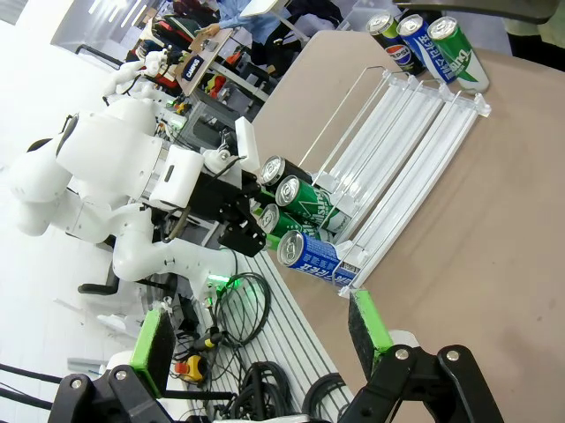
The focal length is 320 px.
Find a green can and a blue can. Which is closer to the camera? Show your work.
Green can: at (306, 202), depth: about 48.3 cm
Blue can: at (412, 26), depth: about 41.5 cm
Compare the depths: 41.5 < 48.3
Closer: blue can
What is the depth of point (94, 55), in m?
3.645
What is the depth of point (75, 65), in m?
3.164
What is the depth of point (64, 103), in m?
3.011
